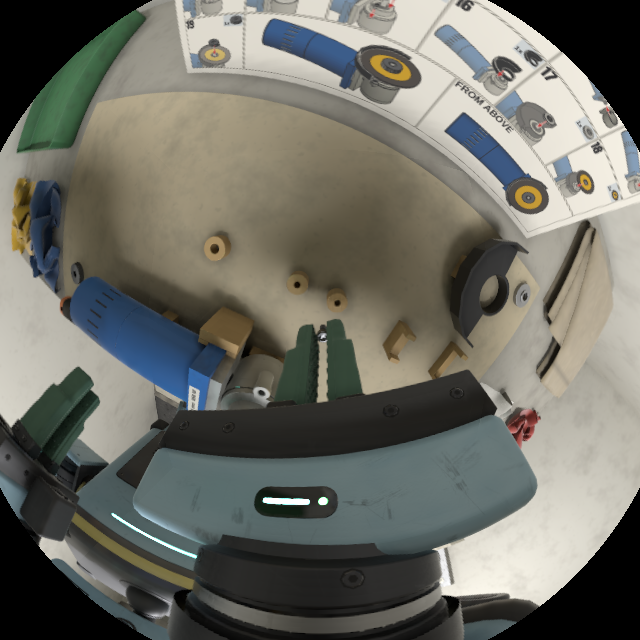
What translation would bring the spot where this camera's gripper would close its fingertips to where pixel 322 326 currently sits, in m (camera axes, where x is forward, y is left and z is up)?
(0.006, 0.000, 0.005)

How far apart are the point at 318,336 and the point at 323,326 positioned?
0.040 feet

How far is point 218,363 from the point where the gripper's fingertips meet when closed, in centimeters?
8.1

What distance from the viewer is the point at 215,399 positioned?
14.7 cm

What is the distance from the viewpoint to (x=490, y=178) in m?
0.13

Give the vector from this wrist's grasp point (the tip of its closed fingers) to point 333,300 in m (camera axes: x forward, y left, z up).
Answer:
(0.025, -0.009, 0.026)

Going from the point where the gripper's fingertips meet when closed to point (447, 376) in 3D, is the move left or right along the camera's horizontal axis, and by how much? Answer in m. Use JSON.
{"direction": "right", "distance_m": 0.038}

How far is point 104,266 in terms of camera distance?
0.569 ft

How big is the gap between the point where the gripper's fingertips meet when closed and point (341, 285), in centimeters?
5.4

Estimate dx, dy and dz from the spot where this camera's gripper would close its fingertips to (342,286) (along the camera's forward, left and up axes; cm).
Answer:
(3.4, -1.7, 3.9)

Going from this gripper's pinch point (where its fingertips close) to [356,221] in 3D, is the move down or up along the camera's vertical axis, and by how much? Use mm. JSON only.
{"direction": "up", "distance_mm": 90}

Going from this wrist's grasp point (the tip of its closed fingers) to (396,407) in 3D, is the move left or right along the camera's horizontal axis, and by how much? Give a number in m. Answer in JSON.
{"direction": "right", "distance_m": 0.019}

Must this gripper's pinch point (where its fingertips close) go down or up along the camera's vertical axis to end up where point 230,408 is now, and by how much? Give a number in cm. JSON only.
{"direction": "down", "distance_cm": 5.9}

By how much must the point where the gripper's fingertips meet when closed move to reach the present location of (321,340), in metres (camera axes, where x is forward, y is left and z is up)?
(-0.002, 0.001, -0.004)

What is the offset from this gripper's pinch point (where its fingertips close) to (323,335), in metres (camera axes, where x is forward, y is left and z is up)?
(-0.001, 0.000, -0.001)

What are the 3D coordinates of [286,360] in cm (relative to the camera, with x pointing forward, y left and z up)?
(11.3, 1.8, -2.1)

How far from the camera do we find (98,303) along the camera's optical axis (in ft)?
0.42

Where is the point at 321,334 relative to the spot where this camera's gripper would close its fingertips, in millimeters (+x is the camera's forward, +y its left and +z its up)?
(-5, 1, 0)
